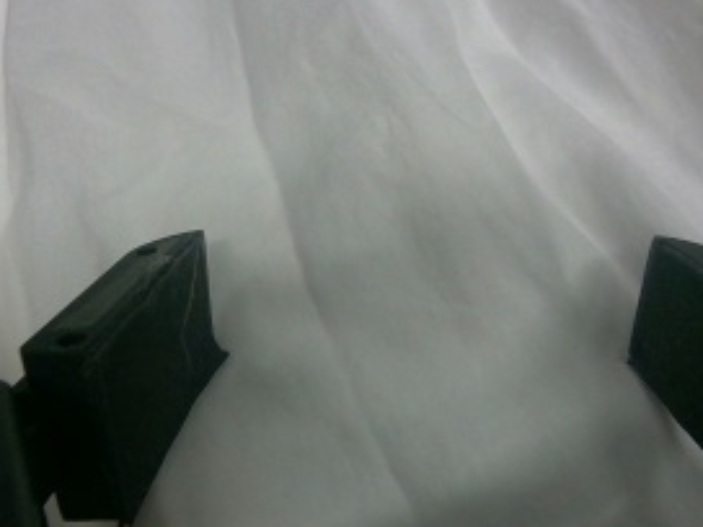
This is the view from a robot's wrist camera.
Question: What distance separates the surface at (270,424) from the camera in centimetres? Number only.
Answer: 13.1

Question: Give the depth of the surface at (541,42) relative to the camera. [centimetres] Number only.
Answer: 16.1

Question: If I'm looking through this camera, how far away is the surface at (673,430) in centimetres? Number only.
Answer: 10.5

